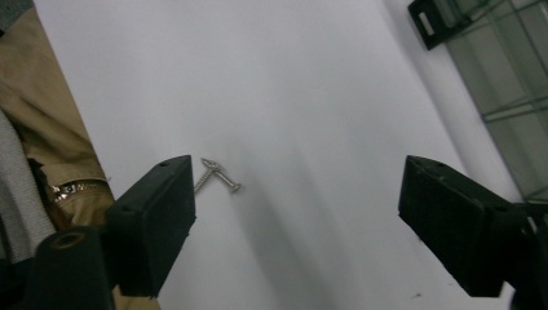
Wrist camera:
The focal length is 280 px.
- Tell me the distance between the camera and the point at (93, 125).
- It's roughly 14.5 centimetres from the lens.
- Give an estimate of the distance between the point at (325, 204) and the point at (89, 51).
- The distance is about 14.9 centimetres.
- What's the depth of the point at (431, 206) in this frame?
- It's roughly 8.0 centimetres from the lens.
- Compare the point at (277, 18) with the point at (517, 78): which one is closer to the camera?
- The point at (517, 78) is closer.
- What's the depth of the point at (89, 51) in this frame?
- About 14.8 centimetres from the camera.
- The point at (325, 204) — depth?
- 14.6 centimetres.
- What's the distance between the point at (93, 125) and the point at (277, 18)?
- Estimated: 11.3 centimetres.
